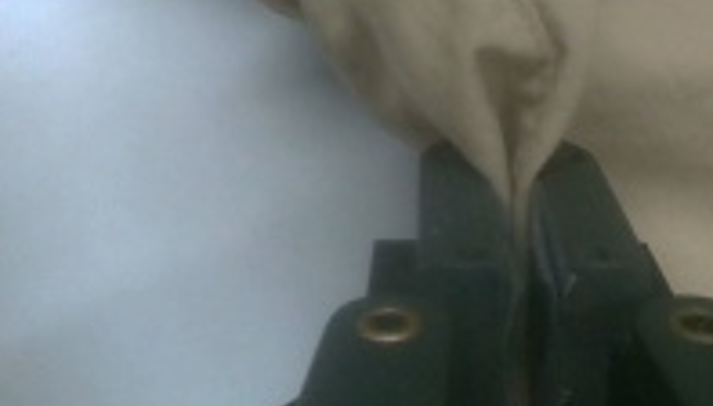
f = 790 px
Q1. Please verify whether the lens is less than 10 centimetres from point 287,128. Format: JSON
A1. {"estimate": false}

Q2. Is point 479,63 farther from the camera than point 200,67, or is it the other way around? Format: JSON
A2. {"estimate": "point 200,67"}

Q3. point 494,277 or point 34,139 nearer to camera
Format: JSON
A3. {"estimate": "point 494,277"}

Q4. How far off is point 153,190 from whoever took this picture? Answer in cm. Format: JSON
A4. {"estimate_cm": 18.2}

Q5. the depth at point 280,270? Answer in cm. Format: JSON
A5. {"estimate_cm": 17.1}

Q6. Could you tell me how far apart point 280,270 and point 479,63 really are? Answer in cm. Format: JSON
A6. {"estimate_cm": 8.7}

